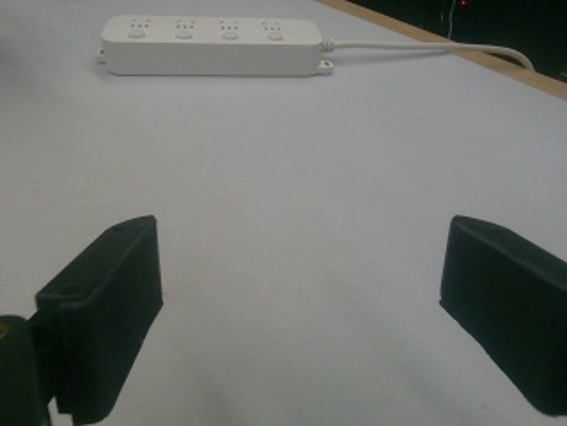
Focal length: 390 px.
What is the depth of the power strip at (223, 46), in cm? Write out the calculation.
Physical size ≈ 19.5 cm
Edge pixels: (103, 44), (321, 48)
Apparent size = √((321 - 103)² + (48 - 44)²) = 218 px
Distance from the camera = focal length × physical size / apparent size = 390 × 19.5 / 218 = 34.9 cm
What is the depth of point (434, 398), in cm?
16.3
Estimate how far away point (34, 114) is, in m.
0.299
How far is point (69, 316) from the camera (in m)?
0.062
